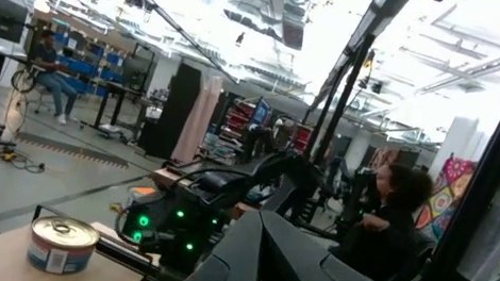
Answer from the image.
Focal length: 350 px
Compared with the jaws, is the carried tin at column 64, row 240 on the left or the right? left
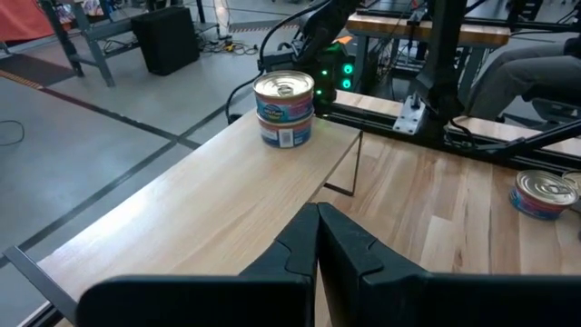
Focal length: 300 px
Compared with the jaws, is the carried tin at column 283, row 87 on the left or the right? left
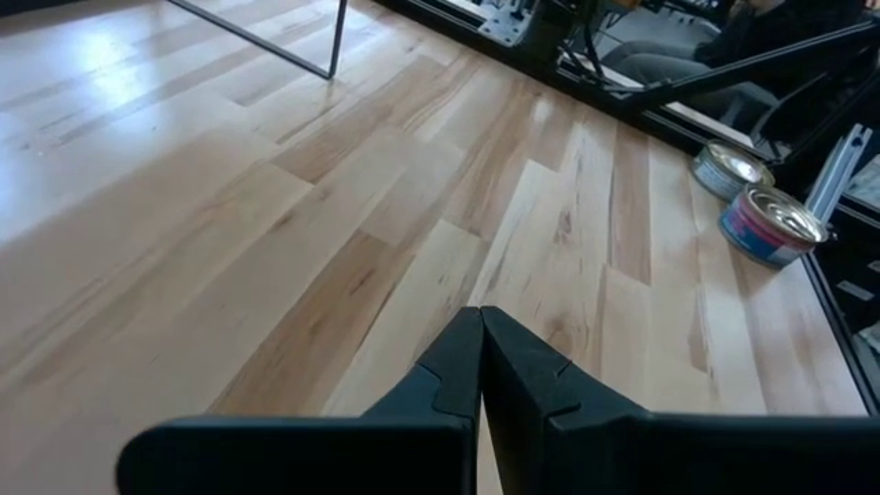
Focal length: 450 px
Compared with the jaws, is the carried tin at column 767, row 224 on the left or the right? right
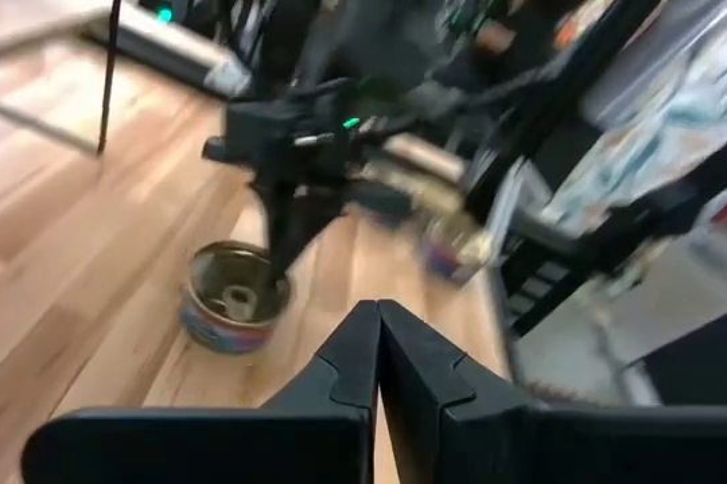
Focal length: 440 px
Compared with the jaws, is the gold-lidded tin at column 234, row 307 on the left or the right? left
